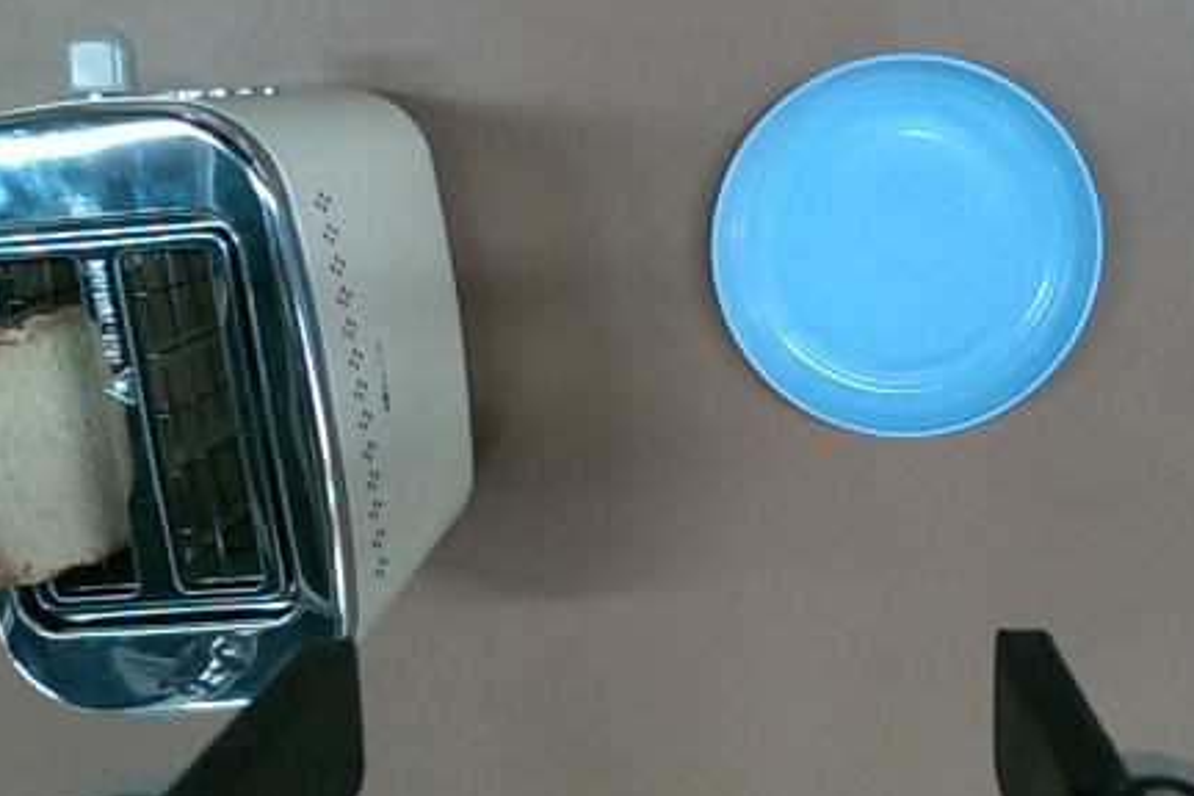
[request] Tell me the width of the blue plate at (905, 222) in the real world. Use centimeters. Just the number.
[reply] 19.7
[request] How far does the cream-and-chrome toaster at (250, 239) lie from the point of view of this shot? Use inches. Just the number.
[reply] 15.6
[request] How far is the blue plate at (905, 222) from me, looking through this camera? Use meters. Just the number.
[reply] 0.557
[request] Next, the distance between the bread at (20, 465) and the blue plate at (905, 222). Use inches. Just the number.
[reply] 15.7
